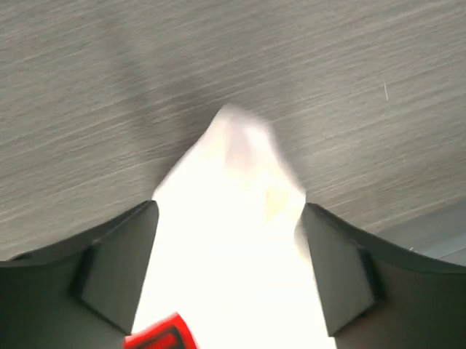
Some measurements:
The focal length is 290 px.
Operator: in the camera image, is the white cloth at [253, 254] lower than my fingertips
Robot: yes
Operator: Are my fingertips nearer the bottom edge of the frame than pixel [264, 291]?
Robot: no
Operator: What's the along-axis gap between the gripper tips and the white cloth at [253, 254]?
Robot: 3.4 centimetres
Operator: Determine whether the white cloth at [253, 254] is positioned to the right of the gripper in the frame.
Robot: yes
